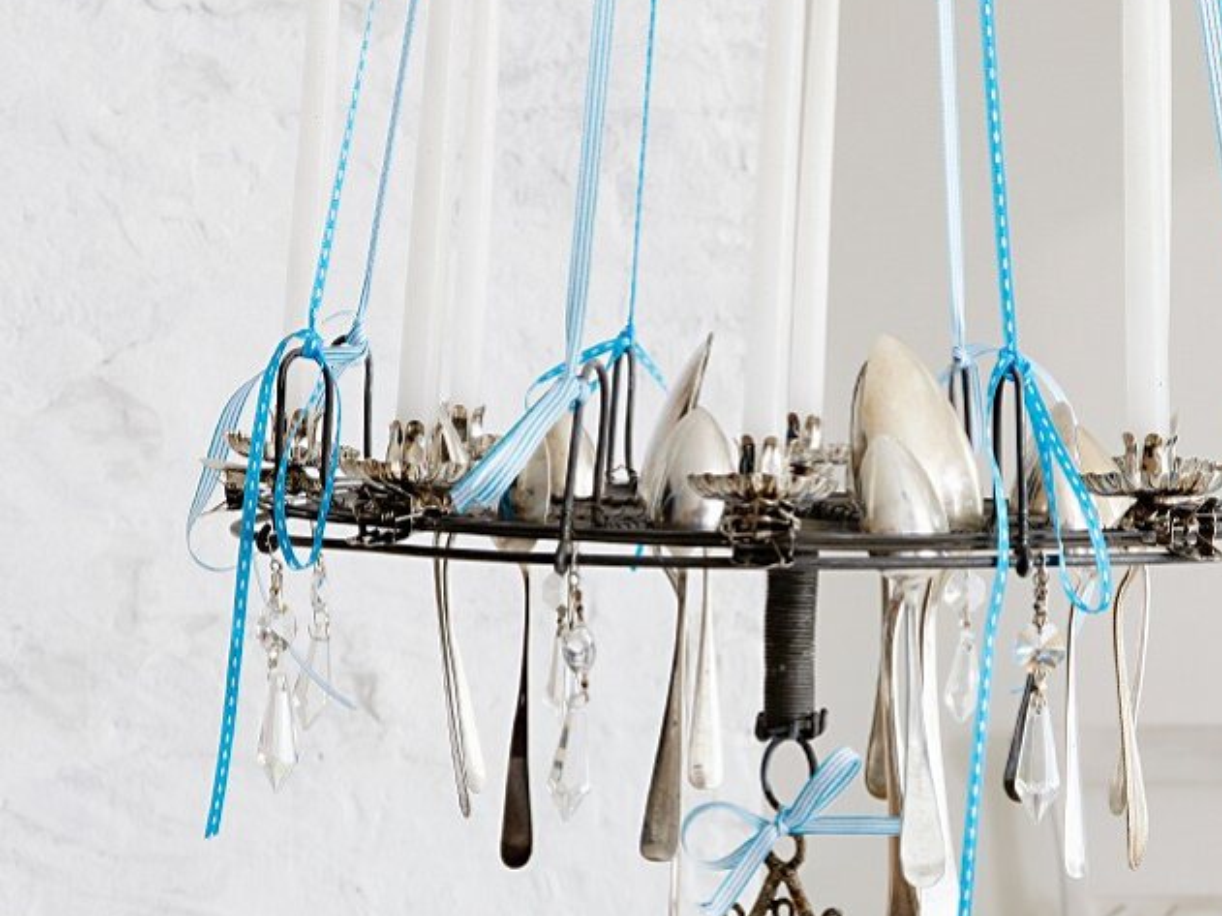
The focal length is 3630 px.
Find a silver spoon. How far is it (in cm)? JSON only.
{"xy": [690, 516], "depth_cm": 133.7}
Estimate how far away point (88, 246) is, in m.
2.317
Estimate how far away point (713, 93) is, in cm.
239.0
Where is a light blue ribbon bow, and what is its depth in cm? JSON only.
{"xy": [783, 827], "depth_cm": 144.2}
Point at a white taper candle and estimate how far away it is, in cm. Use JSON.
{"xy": [781, 142], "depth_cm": 133.0}
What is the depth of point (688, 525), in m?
1.332
